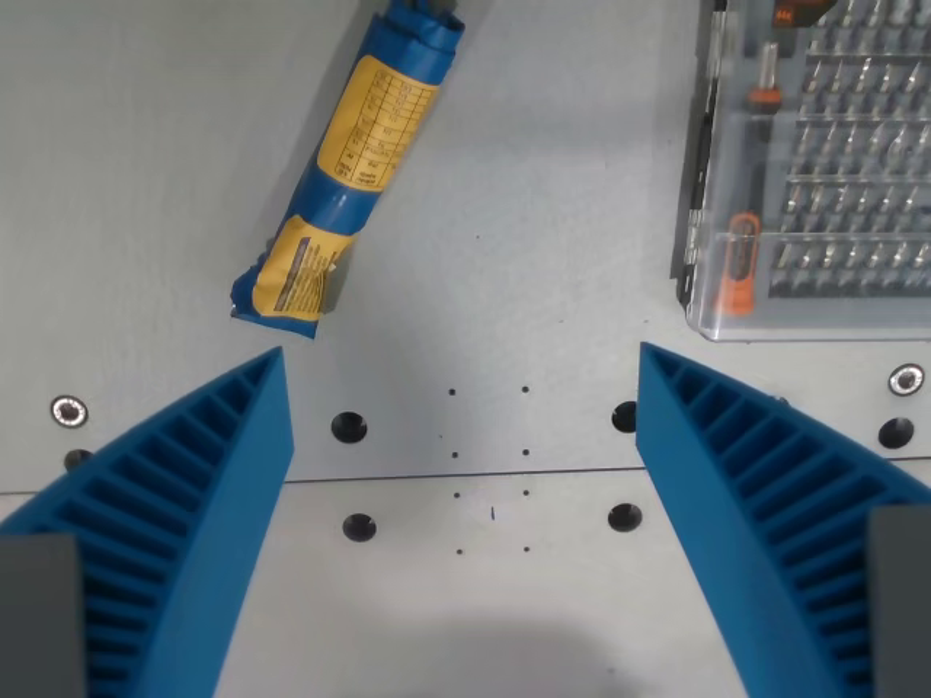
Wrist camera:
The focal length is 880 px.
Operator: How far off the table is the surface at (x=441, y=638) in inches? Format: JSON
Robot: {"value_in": 0.0}
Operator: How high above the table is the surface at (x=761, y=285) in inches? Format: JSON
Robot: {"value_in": 0.8}
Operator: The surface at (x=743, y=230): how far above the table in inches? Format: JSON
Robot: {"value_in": 0.7}
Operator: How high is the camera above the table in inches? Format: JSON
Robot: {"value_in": 15.1}
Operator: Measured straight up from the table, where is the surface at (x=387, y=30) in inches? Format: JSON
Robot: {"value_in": 1.1}
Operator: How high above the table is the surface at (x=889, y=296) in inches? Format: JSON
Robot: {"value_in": 0.6}
